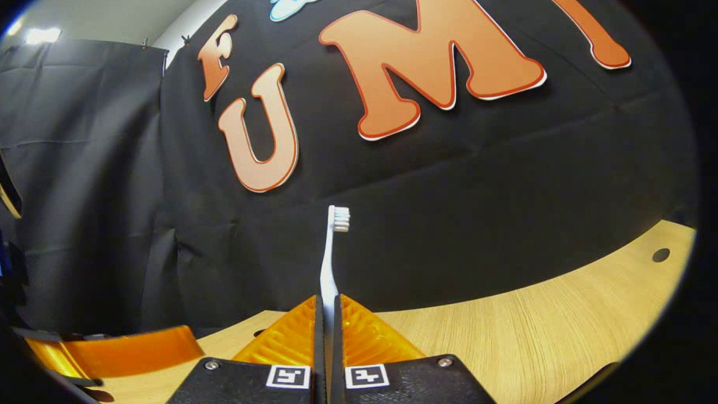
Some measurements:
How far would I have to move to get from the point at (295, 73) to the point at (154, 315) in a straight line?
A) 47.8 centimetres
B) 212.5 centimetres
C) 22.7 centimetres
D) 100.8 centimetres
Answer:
D
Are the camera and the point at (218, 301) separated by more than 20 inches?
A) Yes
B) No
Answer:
A
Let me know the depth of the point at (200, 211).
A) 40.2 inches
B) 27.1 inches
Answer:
B
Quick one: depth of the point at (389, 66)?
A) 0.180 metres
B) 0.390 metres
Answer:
B
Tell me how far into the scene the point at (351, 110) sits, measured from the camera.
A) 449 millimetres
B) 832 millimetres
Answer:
A
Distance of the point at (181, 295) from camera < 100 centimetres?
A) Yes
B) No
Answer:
A
